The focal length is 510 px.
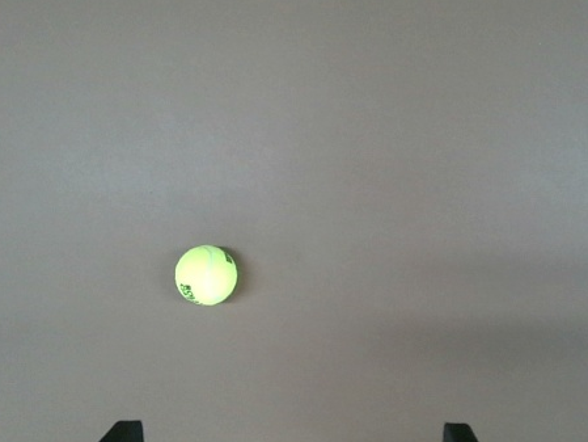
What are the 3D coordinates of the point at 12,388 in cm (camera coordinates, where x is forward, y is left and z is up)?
(64.0, 35.3, -21.1)

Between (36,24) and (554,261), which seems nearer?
(554,261)

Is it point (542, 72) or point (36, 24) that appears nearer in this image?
point (542, 72)

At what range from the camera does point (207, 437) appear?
62.2 centimetres

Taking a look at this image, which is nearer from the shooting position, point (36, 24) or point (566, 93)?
point (566, 93)

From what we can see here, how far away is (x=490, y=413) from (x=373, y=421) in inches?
5.65

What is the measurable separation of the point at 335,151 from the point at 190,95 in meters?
0.182

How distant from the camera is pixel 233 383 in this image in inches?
24.31

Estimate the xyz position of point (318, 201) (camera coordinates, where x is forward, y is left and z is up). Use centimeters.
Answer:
(60.3, -3.0, 2.2)

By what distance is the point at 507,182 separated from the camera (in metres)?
0.584

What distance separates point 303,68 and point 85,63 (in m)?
0.255

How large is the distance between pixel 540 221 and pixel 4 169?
641 mm

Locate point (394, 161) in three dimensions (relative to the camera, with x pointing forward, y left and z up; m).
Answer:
(0.595, -0.119, 0.068)

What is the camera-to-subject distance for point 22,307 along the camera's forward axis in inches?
25.04

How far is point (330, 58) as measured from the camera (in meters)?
0.598

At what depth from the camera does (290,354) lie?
0.611m

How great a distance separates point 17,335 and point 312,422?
0.381 m

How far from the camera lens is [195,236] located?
616 millimetres

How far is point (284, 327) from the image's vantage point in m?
0.610

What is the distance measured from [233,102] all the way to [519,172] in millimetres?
343

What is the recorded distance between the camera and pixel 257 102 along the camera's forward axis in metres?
0.606
